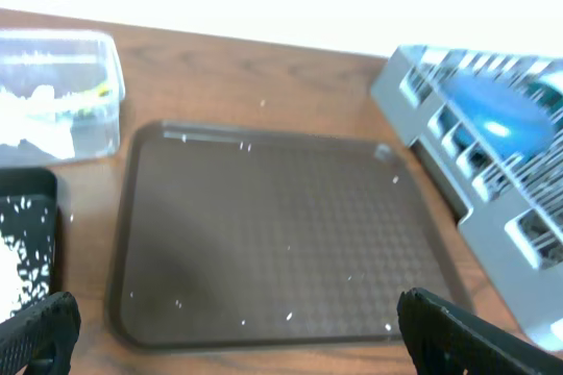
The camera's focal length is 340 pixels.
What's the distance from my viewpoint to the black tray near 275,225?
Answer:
16.6 inches
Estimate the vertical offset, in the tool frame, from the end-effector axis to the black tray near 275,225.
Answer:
6.1 inches down
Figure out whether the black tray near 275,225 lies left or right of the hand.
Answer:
right
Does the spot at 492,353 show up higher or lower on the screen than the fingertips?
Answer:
lower
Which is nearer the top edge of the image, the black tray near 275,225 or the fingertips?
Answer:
the black tray near 275,225
